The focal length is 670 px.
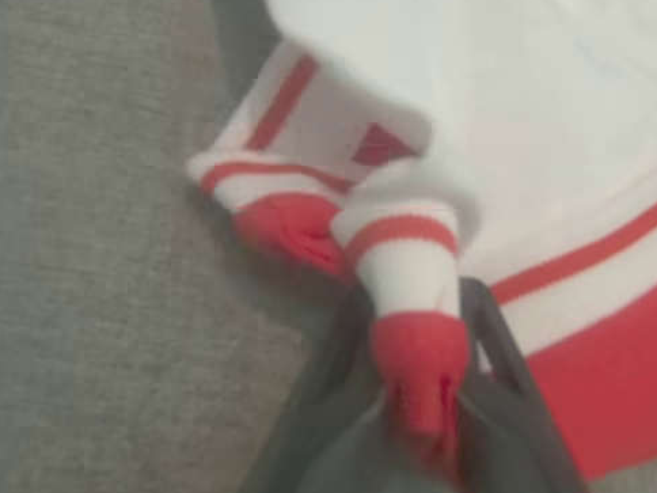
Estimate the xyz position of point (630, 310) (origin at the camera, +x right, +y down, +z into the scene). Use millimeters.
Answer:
(56, 12, 118)

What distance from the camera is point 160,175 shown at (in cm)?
12.4

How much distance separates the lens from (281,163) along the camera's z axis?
0.120m

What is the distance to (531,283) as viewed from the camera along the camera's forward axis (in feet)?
0.379

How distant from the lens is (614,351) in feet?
0.378

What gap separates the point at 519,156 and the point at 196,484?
0.080 m

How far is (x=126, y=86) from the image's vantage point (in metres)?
0.130

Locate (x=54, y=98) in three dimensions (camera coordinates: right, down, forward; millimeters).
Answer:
(-48, -26, 126)

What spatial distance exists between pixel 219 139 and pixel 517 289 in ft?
0.200

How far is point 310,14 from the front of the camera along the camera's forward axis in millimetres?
114

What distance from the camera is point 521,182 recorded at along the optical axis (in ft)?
0.400

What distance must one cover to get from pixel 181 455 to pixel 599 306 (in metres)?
0.076

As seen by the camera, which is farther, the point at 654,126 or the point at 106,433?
the point at 654,126

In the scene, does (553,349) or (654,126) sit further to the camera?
(654,126)

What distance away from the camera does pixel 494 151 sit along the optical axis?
0.398 feet

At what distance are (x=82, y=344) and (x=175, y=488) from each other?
0.027m

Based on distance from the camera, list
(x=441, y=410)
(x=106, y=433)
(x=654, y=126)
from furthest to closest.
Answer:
(x=654, y=126)
(x=106, y=433)
(x=441, y=410)

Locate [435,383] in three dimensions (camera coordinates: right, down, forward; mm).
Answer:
(14, 17, 83)

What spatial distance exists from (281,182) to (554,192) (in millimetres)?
52

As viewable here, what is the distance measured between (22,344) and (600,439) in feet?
0.317

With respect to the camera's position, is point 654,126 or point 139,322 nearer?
point 139,322

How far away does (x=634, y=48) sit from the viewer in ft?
0.473

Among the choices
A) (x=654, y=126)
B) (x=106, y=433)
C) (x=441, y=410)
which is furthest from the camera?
(x=654, y=126)
